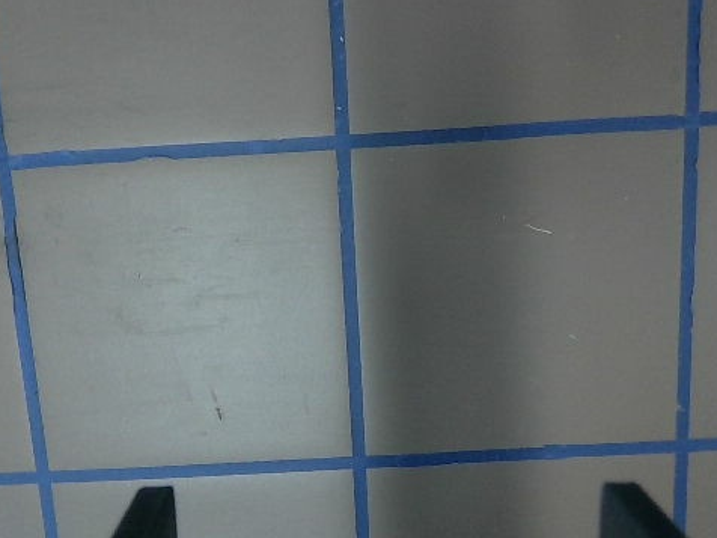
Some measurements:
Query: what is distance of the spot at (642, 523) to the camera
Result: 130 mm
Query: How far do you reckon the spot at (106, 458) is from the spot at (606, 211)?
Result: 410 mm
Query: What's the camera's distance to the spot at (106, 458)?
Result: 526 mm
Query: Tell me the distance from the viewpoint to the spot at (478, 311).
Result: 509 mm
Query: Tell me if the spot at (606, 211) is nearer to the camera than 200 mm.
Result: Nope
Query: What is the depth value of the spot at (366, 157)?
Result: 486 mm
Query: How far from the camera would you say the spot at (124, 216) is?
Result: 490 mm
